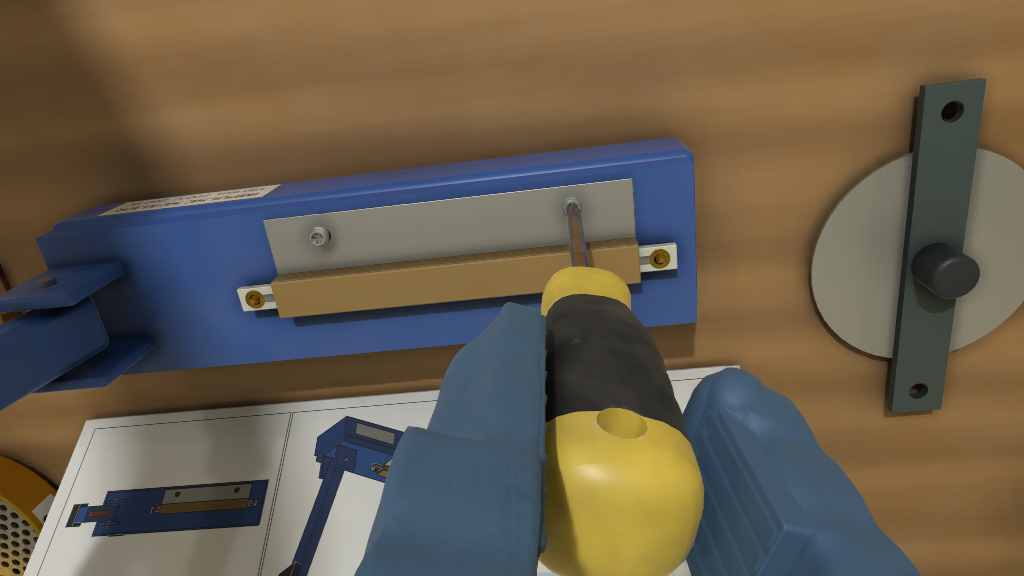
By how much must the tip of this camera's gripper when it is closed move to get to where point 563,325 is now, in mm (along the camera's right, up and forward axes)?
(8, 11, 4)

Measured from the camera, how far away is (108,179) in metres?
0.38

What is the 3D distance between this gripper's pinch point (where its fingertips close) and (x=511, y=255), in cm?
16.4

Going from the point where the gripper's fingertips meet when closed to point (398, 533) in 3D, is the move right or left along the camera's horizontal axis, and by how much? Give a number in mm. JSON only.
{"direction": "left", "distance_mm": 17}

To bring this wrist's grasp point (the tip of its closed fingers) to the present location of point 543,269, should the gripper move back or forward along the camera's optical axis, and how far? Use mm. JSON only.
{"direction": "forward", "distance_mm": 158}

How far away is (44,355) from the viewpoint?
29.5 cm

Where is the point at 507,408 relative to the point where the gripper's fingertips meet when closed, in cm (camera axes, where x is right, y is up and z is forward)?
(-0.5, 0.0, -4.5)

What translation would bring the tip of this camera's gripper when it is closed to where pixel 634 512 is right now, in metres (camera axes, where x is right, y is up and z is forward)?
(0.016, -0.017, -0.043)

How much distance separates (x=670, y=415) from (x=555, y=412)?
0.02 meters

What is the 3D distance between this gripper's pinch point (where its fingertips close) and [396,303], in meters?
0.18

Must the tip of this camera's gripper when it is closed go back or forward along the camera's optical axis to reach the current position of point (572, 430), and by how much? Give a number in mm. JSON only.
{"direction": "back", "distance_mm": 36}

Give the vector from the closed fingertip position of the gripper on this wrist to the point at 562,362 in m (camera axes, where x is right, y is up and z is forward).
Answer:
(0.006, 0.004, -0.012)

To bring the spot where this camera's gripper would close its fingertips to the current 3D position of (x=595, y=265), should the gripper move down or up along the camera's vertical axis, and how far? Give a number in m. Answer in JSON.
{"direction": "up", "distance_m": 0.030}

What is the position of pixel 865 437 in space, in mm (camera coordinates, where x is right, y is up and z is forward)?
(222, -94, 416)

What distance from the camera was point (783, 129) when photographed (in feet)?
1.14

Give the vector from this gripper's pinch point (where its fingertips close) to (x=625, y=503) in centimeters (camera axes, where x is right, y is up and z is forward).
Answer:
(1.4, -1.5, -4.3)

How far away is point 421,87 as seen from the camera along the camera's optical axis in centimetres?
34.7

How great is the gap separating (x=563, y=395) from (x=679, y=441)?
0.075 ft

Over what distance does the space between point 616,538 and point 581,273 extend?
92 millimetres

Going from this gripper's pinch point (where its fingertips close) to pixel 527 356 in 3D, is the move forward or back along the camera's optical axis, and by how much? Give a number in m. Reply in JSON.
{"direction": "back", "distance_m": 0.027}
